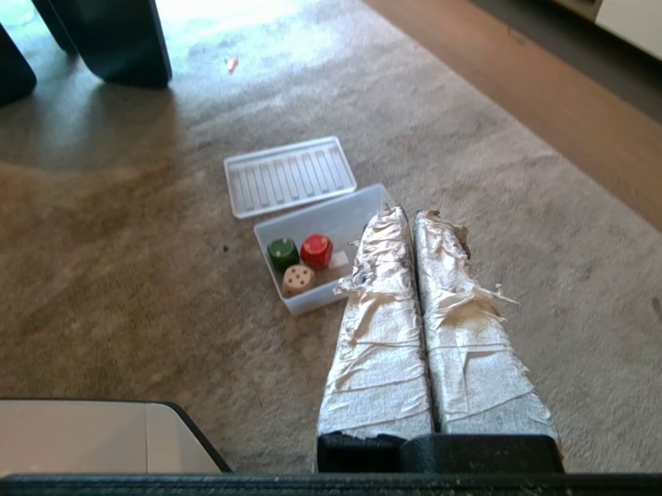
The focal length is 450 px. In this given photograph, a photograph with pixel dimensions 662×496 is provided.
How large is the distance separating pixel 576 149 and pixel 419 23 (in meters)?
0.698

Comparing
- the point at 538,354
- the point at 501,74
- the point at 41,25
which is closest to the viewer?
the point at 538,354

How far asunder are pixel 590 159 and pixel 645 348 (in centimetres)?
48.7

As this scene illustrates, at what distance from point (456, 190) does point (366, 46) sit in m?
0.639

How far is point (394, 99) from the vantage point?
3.870ft

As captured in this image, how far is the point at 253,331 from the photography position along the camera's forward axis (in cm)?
80.3

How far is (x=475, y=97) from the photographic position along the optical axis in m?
1.173

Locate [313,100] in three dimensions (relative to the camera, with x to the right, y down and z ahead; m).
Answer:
(-0.045, -0.391, 1.191)

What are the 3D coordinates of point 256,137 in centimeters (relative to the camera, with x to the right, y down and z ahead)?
(-18.2, -27.1, 111.3)

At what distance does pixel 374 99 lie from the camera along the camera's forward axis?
3.883 ft

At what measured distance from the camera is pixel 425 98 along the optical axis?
3.865ft

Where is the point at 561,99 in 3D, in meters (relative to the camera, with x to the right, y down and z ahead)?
(0.629, -0.406, 1.155)

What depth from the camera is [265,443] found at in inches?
27.20

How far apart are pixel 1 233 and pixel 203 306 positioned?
19.21 inches

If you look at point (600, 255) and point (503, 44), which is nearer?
point (600, 255)

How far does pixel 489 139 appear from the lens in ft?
3.497

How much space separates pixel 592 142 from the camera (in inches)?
41.25

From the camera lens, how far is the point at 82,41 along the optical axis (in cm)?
119.6

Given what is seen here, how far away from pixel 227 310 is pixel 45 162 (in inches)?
25.13

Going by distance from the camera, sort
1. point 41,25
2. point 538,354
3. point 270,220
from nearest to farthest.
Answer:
1. point 538,354
2. point 270,220
3. point 41,25

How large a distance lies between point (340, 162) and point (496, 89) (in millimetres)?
524

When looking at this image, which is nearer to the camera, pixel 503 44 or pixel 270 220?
pixel 270 220

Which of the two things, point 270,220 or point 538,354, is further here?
point 270,220
